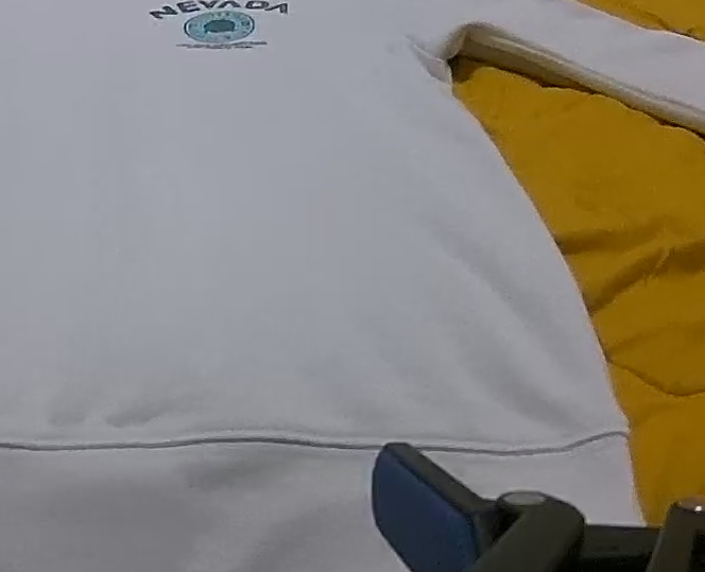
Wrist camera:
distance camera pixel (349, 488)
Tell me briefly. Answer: Estimated at 0.231 m.
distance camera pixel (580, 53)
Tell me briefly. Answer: Estimated at 0.495 m.
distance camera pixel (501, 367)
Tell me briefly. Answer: Estimated at 0.274 m.
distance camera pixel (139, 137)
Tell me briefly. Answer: Estimated at 0.383 m.
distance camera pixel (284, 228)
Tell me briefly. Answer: Estimated at 0.329 m.
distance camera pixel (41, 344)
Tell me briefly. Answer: Estimated at 0.263 m.
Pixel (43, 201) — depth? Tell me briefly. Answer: I'd say 0.333 m.
